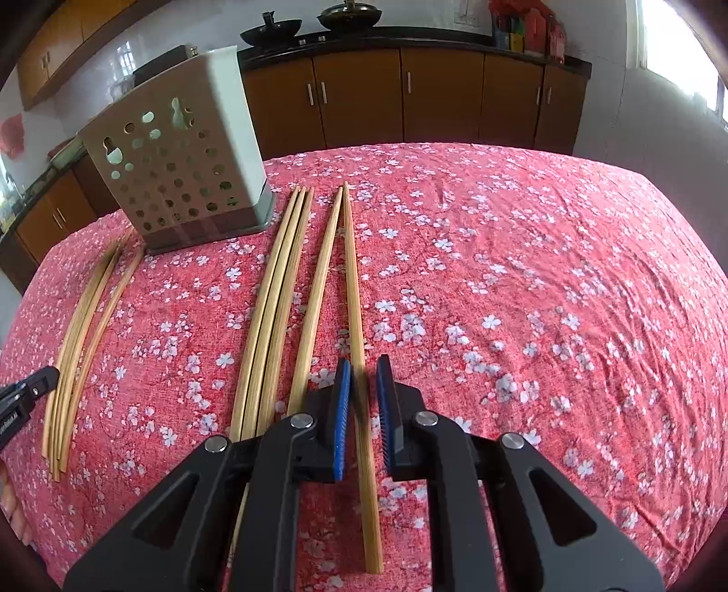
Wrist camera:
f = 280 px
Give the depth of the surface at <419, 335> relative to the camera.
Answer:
140 mm
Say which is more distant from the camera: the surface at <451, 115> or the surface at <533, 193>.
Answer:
The surface at <451, 115>
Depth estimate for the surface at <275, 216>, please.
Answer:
217 mm
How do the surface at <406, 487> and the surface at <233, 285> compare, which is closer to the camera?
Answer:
The surface at <406, 487>
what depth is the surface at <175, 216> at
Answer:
184 mm
